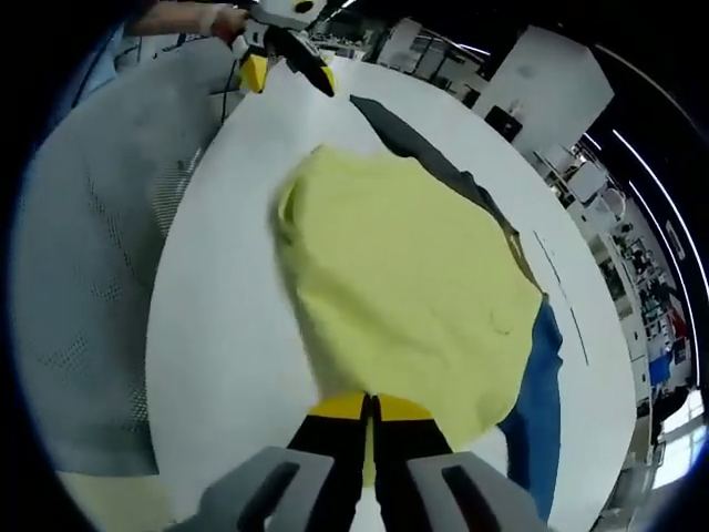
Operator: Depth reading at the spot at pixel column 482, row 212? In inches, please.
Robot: approximately 11.6 inches
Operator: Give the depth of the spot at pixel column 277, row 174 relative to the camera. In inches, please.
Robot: approximately 8.7 inches
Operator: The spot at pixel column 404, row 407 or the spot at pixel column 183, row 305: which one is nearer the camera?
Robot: the spot at pixel column 404, row 407
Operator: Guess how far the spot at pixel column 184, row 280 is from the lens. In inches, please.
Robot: approximately 5.5 inches
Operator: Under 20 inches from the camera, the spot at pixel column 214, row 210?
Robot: yes
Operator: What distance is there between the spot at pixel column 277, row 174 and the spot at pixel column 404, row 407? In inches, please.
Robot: approximately 9.6 inches
